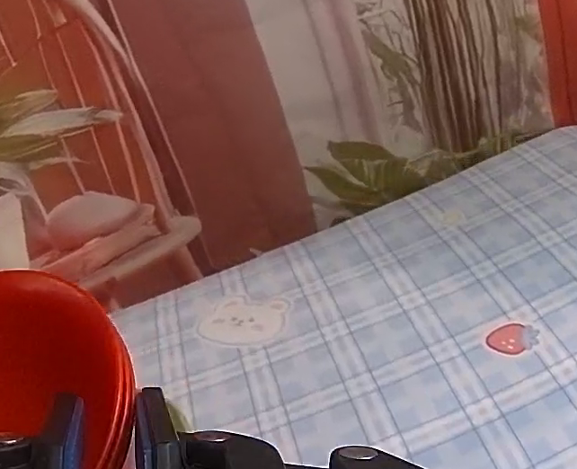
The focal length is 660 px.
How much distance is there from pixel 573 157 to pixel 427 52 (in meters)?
0.20

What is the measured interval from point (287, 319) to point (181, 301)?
0.10 meters

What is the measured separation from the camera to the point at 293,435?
0.35 metres

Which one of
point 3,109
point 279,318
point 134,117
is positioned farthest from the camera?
point 134,117

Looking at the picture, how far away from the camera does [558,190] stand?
45.9 centimetres

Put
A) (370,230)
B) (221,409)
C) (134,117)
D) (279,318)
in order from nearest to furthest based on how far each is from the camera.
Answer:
1. (221,409)
2. (279,318)
3. (370,230)
4. (134,117)

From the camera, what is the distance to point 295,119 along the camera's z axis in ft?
2.05

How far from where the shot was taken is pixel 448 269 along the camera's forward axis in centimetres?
42.5

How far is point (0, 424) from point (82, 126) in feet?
1.41

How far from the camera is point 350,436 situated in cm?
33.5

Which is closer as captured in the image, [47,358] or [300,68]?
[47,358]

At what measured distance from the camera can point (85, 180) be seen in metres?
0.60

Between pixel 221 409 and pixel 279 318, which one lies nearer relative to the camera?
pixel 221 409

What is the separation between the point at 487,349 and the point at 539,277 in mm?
67

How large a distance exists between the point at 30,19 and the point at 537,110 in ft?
1.67

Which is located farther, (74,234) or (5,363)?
(74,234)

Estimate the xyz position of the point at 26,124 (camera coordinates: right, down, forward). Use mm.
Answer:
(-226, -98, 552)

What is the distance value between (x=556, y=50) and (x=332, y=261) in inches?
14.38

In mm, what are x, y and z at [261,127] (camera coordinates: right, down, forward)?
(-23, -99, 623)

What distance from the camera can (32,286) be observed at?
0.17 meters

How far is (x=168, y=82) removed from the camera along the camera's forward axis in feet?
1.89

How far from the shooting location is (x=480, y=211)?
0.47 meters

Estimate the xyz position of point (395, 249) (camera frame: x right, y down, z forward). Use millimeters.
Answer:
(74, 10, 459)
